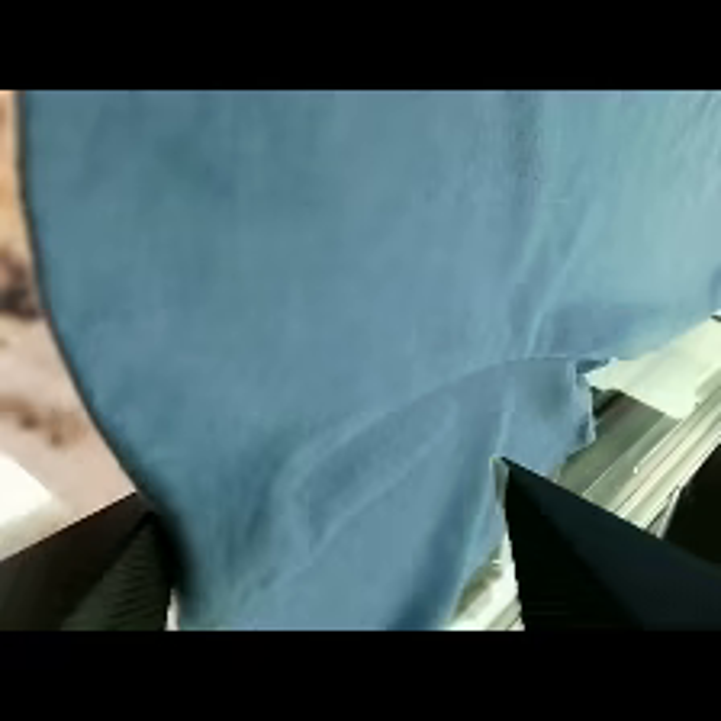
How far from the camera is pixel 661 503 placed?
0.600m

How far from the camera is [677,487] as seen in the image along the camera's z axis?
614 mm

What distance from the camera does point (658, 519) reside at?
1.973 feet

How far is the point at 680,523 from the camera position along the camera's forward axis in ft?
2.209

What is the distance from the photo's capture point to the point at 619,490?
519 mm

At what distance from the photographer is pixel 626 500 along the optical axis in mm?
549

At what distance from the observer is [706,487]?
655mm
